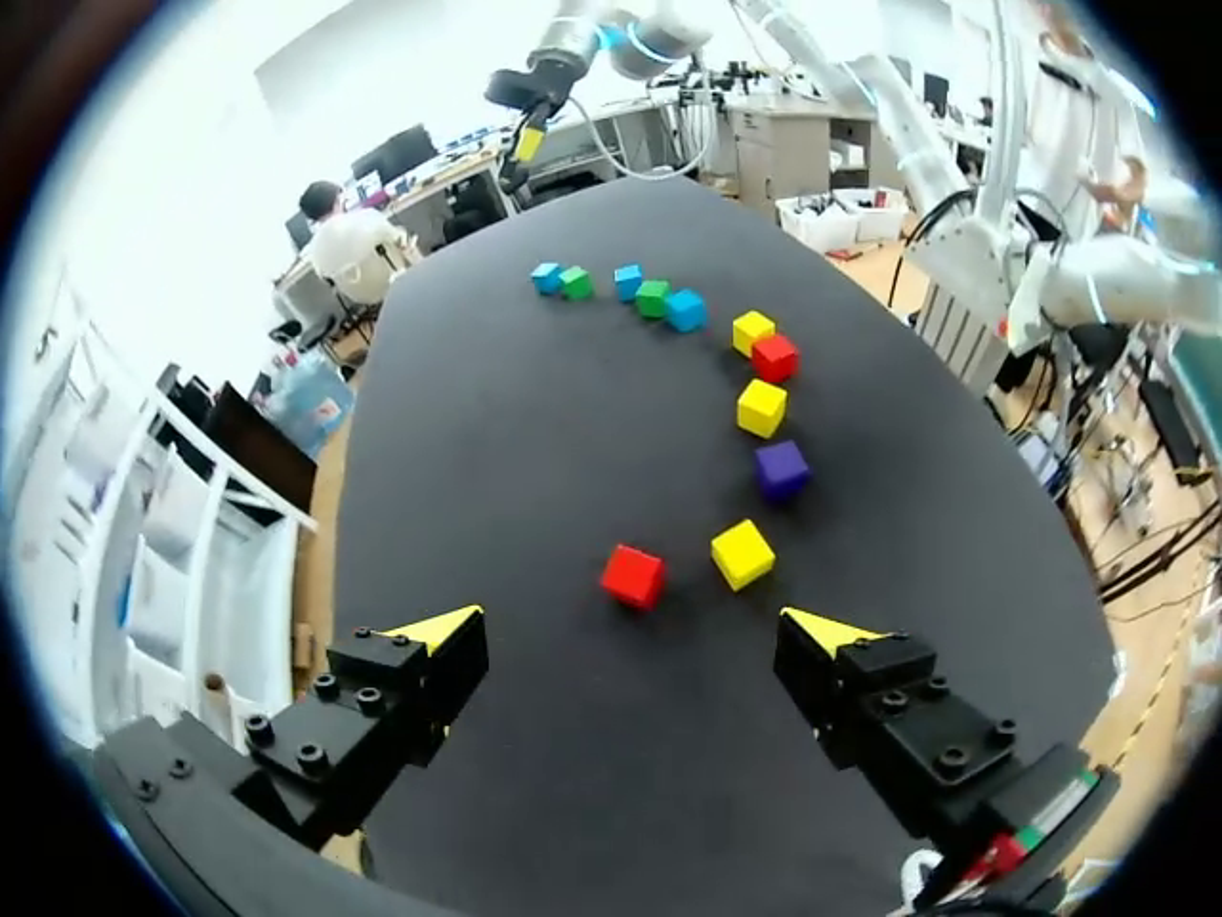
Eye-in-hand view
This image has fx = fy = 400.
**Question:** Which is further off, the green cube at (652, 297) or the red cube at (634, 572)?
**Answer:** The green cube

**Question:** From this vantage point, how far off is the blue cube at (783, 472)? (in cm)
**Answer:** 26.6 centimetres

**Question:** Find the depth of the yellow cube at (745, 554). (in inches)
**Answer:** 9.5 inches

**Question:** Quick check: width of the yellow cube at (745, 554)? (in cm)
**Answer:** 3.3 centimetres

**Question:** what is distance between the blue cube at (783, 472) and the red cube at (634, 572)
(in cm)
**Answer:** 12.2 centimetres

